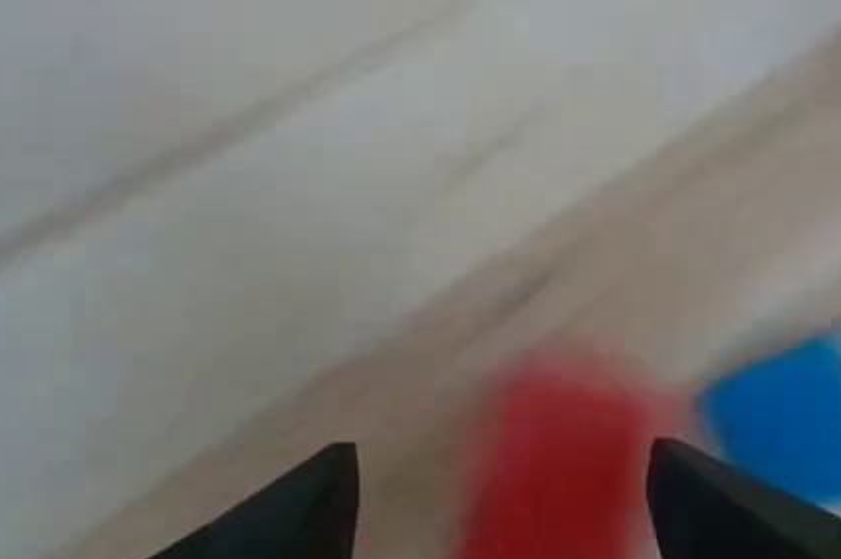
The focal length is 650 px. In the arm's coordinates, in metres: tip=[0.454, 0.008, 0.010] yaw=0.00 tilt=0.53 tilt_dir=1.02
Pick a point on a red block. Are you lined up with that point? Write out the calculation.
Red block: pixel (540, 526)
Where the gripper would land: (476, 465)
Gap right in the image ≈ 0.012 m
Gap up in the image ≈ -0.012 m
Image right, in the arm's axes = (cos(yaw), sin(yaw)) = (cos(0.00), sin(0.00)) = (1.000, 0.000)
Image up, in the arm's axes = (-sin(yaw), cos(yaw)) = (0.000, 1.000)
Move = gap right × image right + gap up × image up = 0.012 × (1.000, 0.000) + (-0.012) × (0.000, 1.000) = (0.012, -0.012) m
Goal = tip + move = (0.454, 0.008) + (0.012, -0.012) = (0.466, -0.004) m
Length of the move = √(0.012² + (-0.012)²) = 0.017 m
Lined up (within 0.02 m)? 0.017 < 0.02, so yes
